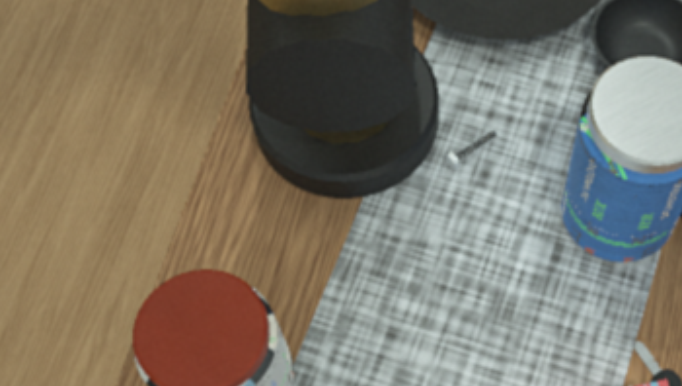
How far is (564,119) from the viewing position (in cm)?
82.1

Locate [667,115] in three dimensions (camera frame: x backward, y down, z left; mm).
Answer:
(-644, -49, -204)

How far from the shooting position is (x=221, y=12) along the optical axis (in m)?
1.670

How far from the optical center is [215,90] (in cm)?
160.6

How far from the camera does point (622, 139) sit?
639mm

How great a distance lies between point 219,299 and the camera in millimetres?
665

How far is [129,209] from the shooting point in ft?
5.009

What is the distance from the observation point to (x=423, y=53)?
860 millimetres

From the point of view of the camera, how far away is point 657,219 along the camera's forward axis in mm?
694

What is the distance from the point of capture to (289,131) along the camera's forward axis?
2.610 ft
